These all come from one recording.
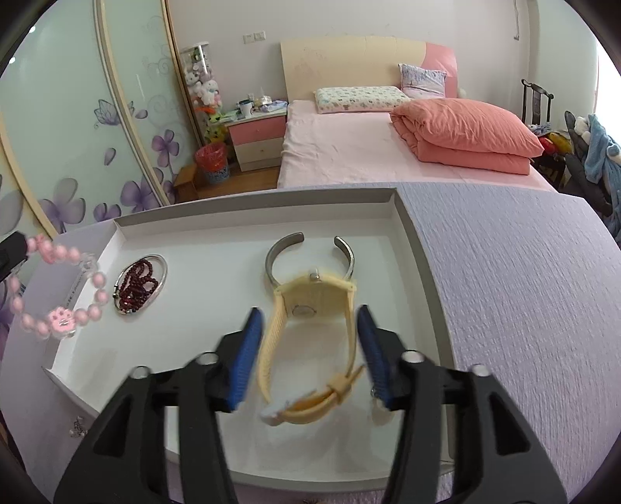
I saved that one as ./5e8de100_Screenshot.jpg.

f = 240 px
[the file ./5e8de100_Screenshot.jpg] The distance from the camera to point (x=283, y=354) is 140 mm.
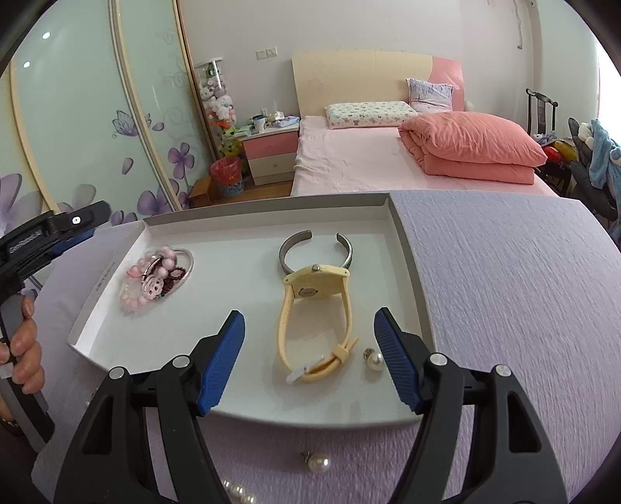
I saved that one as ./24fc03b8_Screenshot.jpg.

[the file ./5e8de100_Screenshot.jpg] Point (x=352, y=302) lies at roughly 125 mm from the camera.
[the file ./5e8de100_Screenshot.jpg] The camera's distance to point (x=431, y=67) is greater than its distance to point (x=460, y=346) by 1213 mm.
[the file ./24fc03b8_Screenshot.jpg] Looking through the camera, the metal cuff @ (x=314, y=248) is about 229 mm away.
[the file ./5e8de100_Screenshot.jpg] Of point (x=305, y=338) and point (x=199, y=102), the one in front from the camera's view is point (x=305, y=338).
